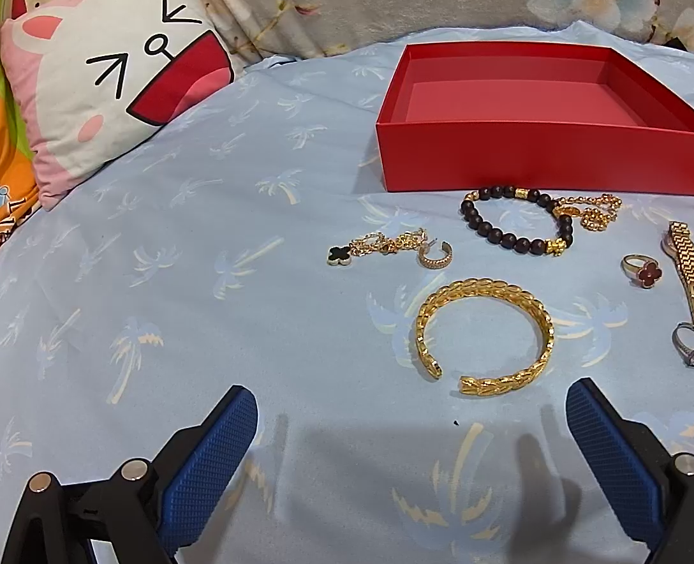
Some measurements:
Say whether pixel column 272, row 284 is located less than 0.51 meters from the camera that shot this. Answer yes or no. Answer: yes
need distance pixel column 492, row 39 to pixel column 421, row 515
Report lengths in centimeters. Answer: 57.6 centimeters
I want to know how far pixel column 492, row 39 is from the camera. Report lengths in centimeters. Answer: 45.7 centimeters
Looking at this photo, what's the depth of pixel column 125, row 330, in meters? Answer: 0.209 meters
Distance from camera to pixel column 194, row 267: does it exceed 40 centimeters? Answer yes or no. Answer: no
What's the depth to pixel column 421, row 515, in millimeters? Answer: 112 millimeters
